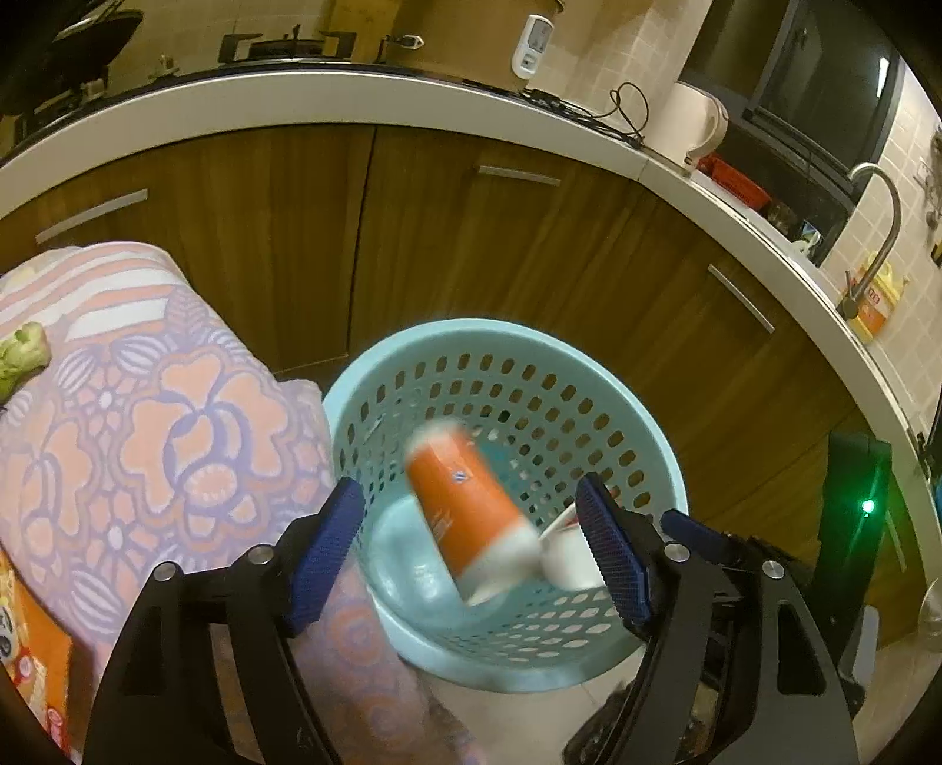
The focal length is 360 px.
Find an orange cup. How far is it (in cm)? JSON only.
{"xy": [488, 545], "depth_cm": 15.4}
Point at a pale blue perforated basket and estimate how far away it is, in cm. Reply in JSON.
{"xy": [547, 415], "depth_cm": 34.6}
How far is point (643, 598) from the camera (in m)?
0.063
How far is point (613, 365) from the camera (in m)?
0.661
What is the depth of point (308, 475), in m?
0.129
